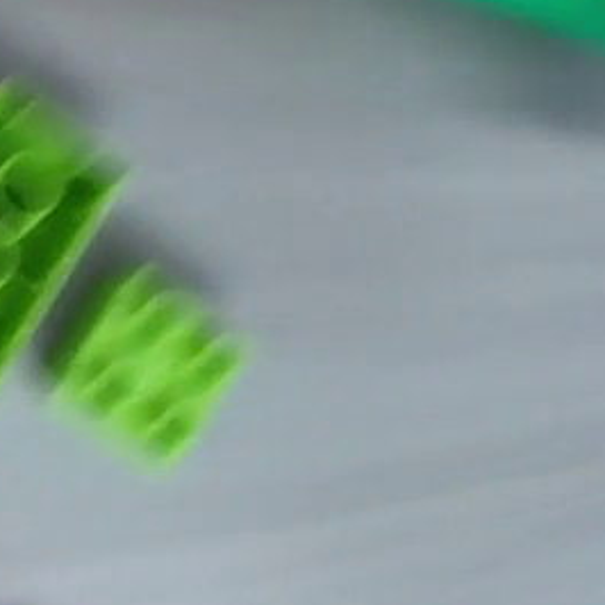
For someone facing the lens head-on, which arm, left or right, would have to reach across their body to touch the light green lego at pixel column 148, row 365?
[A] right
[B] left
[B]

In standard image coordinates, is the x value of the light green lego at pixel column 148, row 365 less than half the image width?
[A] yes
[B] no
[A]

